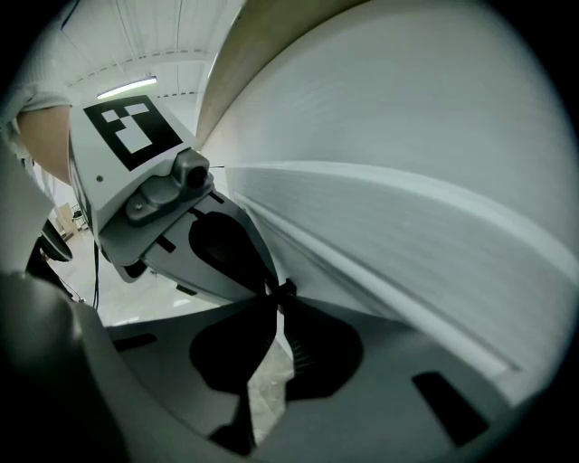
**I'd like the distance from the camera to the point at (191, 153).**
It's about 3.0 inches away.

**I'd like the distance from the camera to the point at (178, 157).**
It's about 2.7 inches away.

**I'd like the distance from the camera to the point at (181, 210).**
It's about 3.4 inches away.

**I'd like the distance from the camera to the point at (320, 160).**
It's about 2.7 inches away.

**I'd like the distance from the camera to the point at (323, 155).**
It's about 2.6 inches away.

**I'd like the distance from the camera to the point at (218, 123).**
It's about 7.8 inches away.

